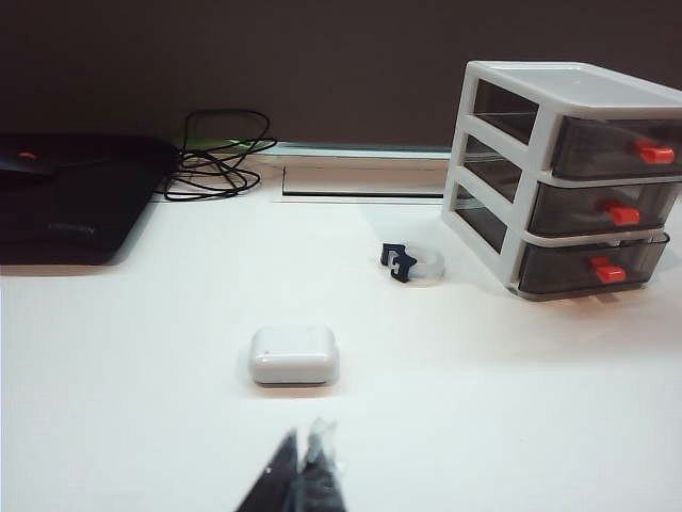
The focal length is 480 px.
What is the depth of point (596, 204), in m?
0.375
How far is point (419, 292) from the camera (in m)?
0.405
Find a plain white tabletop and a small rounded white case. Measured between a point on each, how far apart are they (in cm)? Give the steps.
Plain white tabletop: pixel (129, 353), depth ≈ 32.5 cm
Small rounded white case: pixel (295, 355), depth ≈ 30.3 cm
Difference across the image ≈ 11.4 cm
Depth difference = 32.5 − 30.3 = 2.2 cm
Straight-line distance = √(difference across the image² + depth difference²) = √(11.4² + 2.2²) = 11.6 cm
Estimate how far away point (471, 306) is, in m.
0.392
